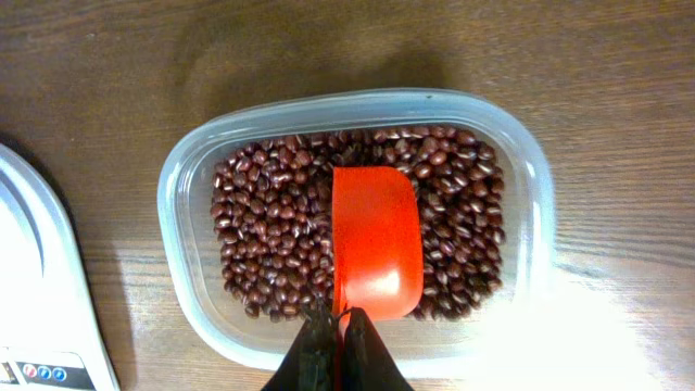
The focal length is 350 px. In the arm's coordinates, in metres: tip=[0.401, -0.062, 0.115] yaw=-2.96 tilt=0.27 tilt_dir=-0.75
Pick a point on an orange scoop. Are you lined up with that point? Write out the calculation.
Orange scoop: at (377, 242)
Going straight down, the gripper lands at: (353, 291)
Error right in the image ≈ 0.007 m
Error up in the image ≈ 0.014 m
Image right, in the arm's axes = (cos(yaw), sin(yaw)) = (cos(-2.96), sin(-2.96)) = (-0.984, -0.181)
Image up, in the arm's axes = (-sin(yaw), cos(yaw)) = (0.181, -0.984)
Move = error right · image right + error up · image up = 0.007 · (-0.984, -0.181) + 0.014 · (0.181, -0.984) = (-0.004, -0.015) m
Goal = tip + move = (0.401, -0.062) + (-0.004, -0.015) = (0.397, -0.077) m
Length of the move = √((-0.004)² + (-0.015)²) = 0.016 m
Lined up (within 0.02 m)? 0.016 < 0.02, so yes
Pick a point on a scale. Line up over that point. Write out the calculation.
Scale: at (54, 357)
Going straight down, the gripper lands at: (353, 291)
Error right in the image ≈ -0.239 m
Error up in the image ≈ -0.124 m
Image right, in the arm's axes = (cos(yaw), sin(yaw)) = (cos(-2.96), sin(-2.96)) = (-0.984, -0.181)
Image up, in the arm's axes = (-sin(yaw), cos(yaw)) = (0.181, -0.984)
Move = error right · image right + error up · image up = -0.239 · (-0.984, -0.181) + (-0.124) · (0.181, -0.984) = (0.213, 0.165) m
Goal = tip + move = (0.401, -0.062) + (0.213, 0.165) = (0.614, 0.103) m
Length of the move = √(0.213² + 0.165²) = 0.269 m
Lined up to begin with (within 0.02 m)? 0.269 ≥ 0.02, so no
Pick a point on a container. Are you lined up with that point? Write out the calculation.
Container: at (436, 348)
Going straight down, the gripper lands at: (353, 291)
Error right in the image ≈ 0.031 m
Error up in the image ≈ -0.044 m
Image right, in the arm's axes = (cos(yaw), sin(yaw)) = (cos(-2.96), sin(-2.96)) = (-0.984, -0.181)
Image up, in the arm's axes = (-sin(yaw), cos(yaw)) = (0.181, -0.984)
Move = error right · image right + error up · image up = 0.031 · (-0.984, -0.181) + (-0.044) · (0.181, -0.984) = (-0.038, 0.038) m
Goal = tip + move = (0.401, -0.062) + (-0.038, 0.038) = (0.363, -0.024) m
Length of the move = √((-0.038)² + 0.038²) = 0.054 m
Lined up (within 0.02 m)? 0.054 ≥ 0.02, so no
